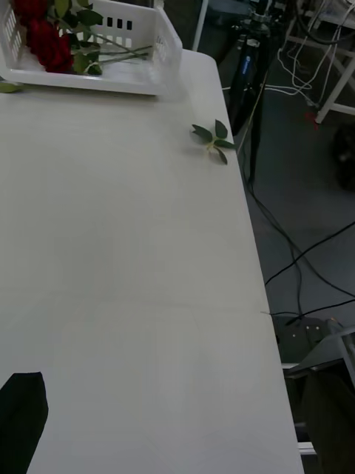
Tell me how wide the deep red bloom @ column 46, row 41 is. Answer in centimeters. Just about 7.3 centimeters.
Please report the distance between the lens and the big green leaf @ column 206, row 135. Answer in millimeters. The depth is 614 millimeters.
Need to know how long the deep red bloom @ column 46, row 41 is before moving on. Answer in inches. I make the deep red bloom @ column 46, row 41 about 5.1 inches.
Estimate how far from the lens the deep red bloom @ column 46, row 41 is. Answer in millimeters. I'd say 601 millimeters.
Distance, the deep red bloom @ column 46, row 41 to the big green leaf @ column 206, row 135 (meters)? I'd say 0.389 meters.
